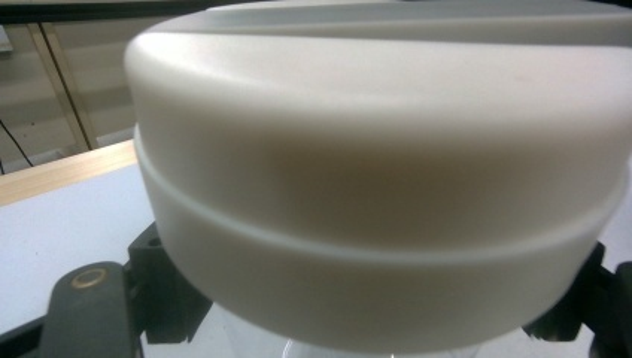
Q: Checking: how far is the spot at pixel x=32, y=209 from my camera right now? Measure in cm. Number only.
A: 24.3
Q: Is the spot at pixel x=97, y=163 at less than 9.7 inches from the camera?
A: nope
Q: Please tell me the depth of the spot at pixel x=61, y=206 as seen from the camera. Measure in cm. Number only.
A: 24.6
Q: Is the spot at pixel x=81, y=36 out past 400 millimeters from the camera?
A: yep
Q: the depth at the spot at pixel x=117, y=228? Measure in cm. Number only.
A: 22.8
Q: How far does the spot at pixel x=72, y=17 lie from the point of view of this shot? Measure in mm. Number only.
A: 782
